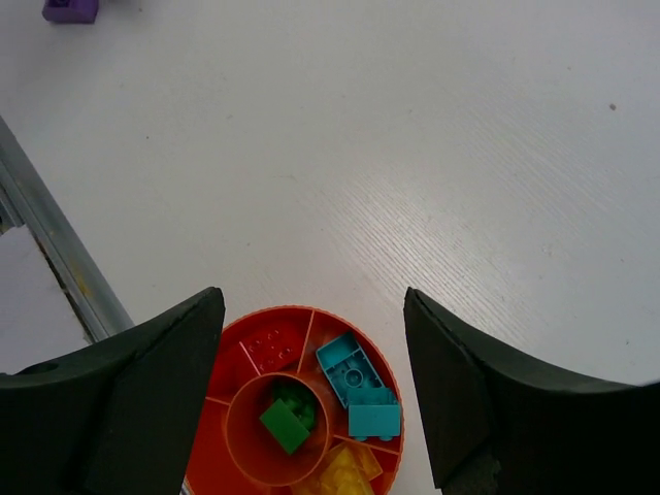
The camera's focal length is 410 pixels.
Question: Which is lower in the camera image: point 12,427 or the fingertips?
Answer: point 12,427

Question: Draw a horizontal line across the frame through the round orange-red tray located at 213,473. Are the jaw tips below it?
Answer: no

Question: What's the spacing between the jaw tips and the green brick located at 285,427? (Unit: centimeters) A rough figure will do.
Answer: 15

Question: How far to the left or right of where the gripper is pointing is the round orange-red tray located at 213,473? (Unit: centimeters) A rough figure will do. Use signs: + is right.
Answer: -7

